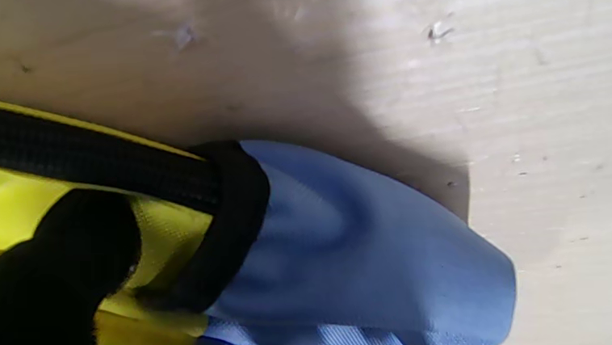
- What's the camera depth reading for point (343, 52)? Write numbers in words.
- ten centimetres
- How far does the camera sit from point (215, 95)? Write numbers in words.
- eleven centimetres
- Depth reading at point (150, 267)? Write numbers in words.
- ten centimetres
